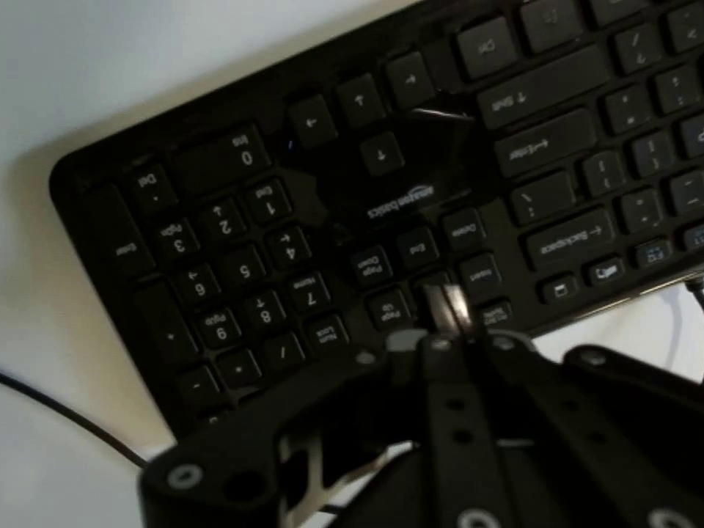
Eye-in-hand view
<question>How far is the spot at 686,133 to the spot at 25,133 in inches? Round it. Spell it out.</question>
<answer>ten inches</answer>
<question>How far from the camera would you say the spot at 488,496 is in inches? Round it. Spell it out.</question>
<answer>three inches</answer>
<question>What's the z-distance of the spot at 686,133 from the camera in inches? Round it. Spell it out.</question>
<answer>eight inches</answer>
<question>Distance of the spot at 25,133 from the lens in inches? Round it. Spell it out.</question>
<answer>eight inches</answer>
<question>nearer the camera? the spot at 332,312 or the spot at 453,496</question>
<answer>the spot at 453,496</answer>
<question>What distance is the spot at 92,213 from the camera at in inches? Round it. Spell it out.</question>
<answer>eight inches</answer>
